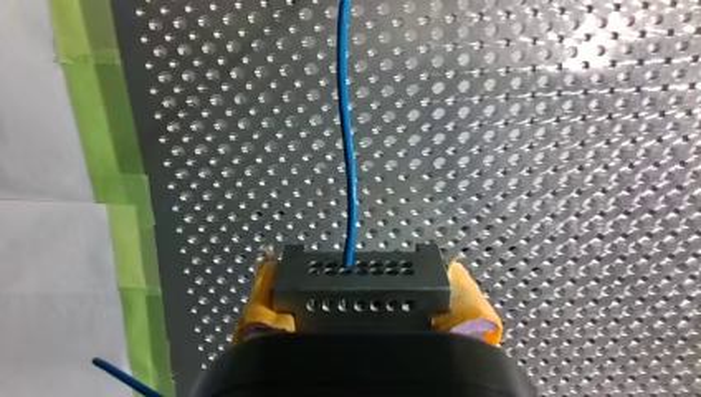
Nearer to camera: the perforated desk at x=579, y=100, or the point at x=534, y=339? the perforated desk at x=579, y=100
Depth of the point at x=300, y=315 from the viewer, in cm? around 11.8 centimeters
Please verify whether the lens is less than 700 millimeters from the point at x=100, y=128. yes
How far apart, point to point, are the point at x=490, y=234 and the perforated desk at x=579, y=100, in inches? around 5.0 inches
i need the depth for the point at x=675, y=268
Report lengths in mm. around 425 millimeters
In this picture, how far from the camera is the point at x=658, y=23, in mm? around 368 millimeters
